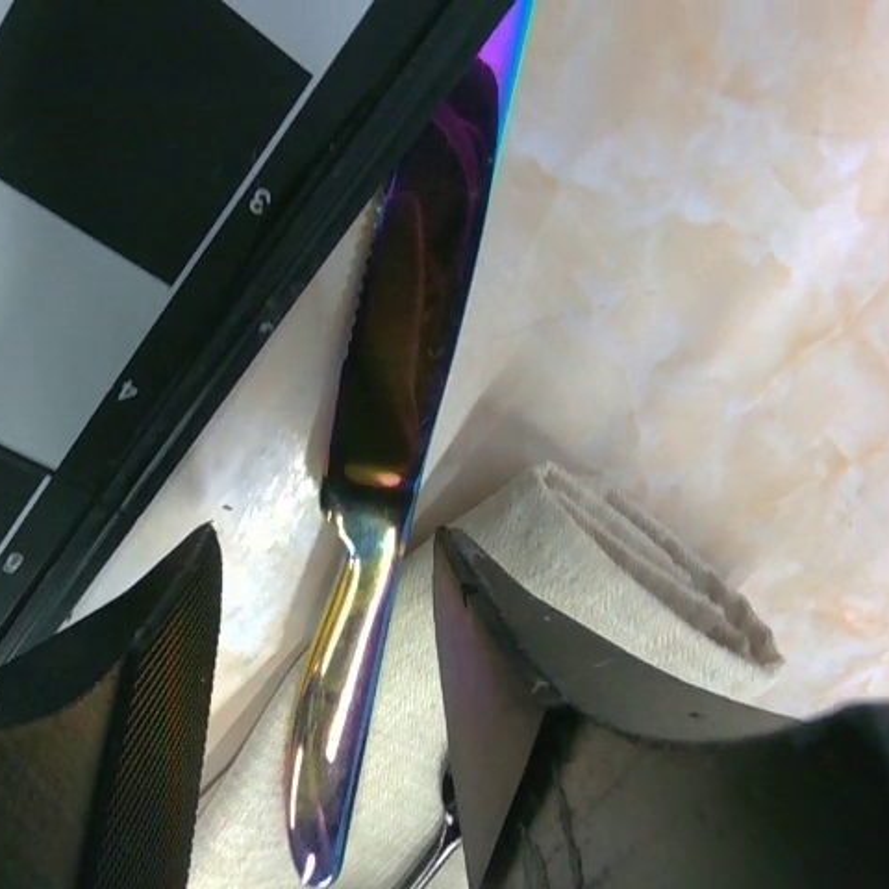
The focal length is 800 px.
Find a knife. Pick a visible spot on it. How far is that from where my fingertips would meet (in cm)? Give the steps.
Where the fingertips would meet: at (328, 548), depth ~ 14.9 cm
Knife: at (410, 310), depth ~ 14.1 cm
Ahead = object depth - fingertip depth = 14.1 - 14.9 = -0.8 cm
Right of the fingertips ~ 1.4 cm
Down from the fingertips ~ -4.3 cm
Total distance = sqrt(ahead**2 + right**2 + down**2) = sqrt((-0.8)**2 + 1.4**2 + (-4.3)**2) = 4.6 cm
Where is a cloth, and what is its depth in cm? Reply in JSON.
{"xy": [562, 528], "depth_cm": 15.6}
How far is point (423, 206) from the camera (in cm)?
13.1
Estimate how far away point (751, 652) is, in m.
0.184
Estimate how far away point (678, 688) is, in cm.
7.6
